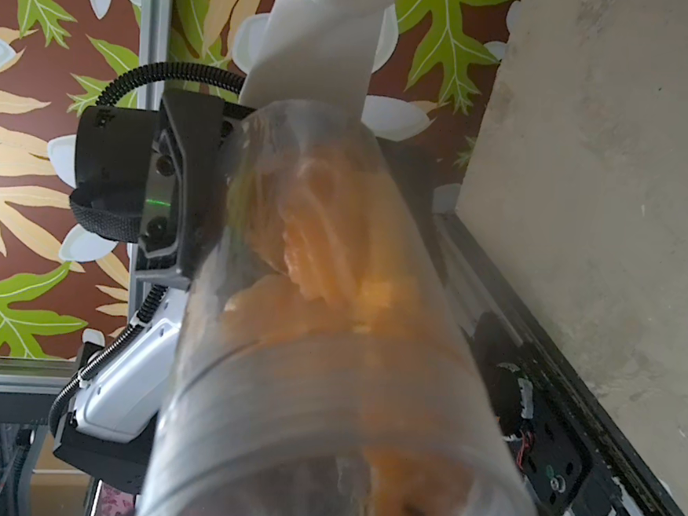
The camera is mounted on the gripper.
Prompt: Determine the distance from the spot at (412, 396) to the spot at (142, 238).
A. 65 centimetres
B. 30 centimetres
C. 14 centimetres
D. 141 centimetres
Response: C

Prompt: Where along the depth axis is the spot at (75, 309), counting from the camera?
A. 73 centimetres
B. 22 centimetres
C. 40 centimetres
Response: A

Prompt: The spot at (559, 362) — depth?
A. 50 centimetres
B. 96 centimetres
Response: A

Prompt: From this vantage point, how far off is the spot at (142, 238)?
A. 9 centimetres
B. 19 centimetres
Response: B

